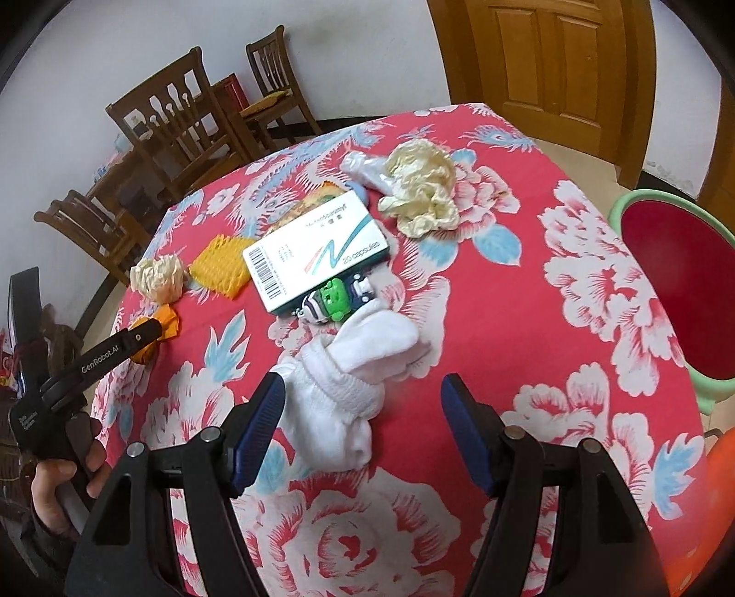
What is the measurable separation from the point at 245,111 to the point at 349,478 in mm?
1942

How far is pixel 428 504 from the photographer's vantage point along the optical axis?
0.10 m

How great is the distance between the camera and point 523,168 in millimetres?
211

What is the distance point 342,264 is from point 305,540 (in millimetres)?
164

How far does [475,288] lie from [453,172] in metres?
0.09

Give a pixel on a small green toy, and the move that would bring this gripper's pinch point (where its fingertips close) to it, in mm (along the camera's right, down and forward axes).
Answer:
(335, 303), offset (-19, -37, 35)

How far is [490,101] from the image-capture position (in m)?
1.11

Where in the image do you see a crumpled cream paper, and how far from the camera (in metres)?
[423, 188], 0.171 metres

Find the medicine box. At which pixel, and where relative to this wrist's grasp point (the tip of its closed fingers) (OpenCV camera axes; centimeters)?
[316,256], offset (-3.2, -6.7, 4.7)

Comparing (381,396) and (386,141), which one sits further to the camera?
(386,141)

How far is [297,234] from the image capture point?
0.18 meters

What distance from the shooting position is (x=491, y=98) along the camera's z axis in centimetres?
109.1

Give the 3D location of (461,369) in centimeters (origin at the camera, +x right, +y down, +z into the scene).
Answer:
(5.0, 3.4, 13.8)

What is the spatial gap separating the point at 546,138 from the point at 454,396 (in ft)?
5.30

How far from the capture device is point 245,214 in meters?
0.29

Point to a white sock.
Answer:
(349, 381)

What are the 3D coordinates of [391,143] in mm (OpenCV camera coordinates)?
(31, -189, 295)

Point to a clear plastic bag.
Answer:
(367, 170)

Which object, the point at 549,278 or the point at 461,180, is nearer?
the point at 549,278

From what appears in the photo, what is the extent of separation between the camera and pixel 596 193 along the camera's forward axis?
82.8 cm

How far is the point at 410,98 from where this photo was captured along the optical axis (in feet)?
3.98
